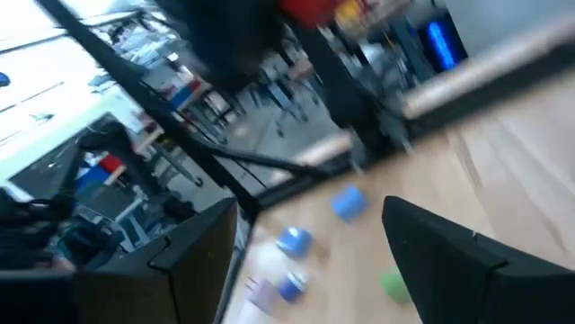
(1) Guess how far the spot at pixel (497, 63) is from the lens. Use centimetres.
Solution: ~57.6 cm
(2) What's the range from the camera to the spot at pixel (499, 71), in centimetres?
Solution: ~54.2 cm
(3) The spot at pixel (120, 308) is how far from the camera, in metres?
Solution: ~0.044 m
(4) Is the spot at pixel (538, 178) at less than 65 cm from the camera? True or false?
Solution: true
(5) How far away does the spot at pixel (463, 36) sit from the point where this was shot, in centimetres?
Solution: ~265.5 cm
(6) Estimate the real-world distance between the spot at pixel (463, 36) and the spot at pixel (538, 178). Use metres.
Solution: ~2.885 m
